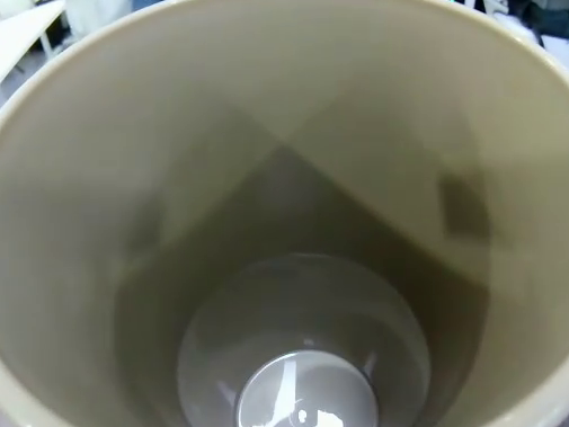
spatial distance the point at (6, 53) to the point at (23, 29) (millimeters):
137
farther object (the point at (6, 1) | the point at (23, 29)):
point at (6, 1)
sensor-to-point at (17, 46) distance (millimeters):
632
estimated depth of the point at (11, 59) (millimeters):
589
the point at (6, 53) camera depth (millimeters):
619
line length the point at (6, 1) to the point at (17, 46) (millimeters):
3238
